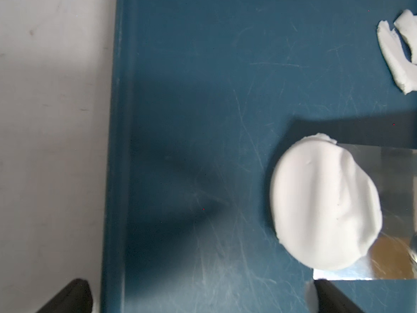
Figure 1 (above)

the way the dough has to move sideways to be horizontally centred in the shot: left.
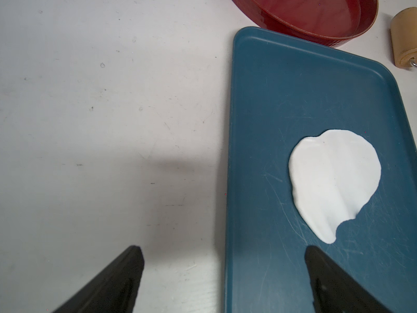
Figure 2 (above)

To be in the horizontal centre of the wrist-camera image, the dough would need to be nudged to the left.
